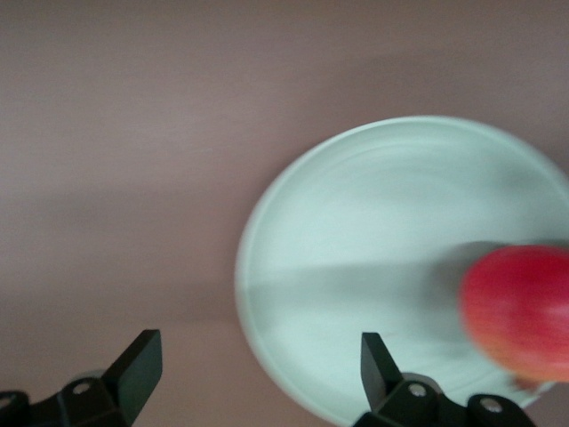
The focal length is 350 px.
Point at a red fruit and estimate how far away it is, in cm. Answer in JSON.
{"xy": [520, 308], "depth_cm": 18.4}
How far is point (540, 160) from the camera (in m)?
0.221
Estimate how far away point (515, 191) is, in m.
0.219
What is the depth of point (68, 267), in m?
0.285
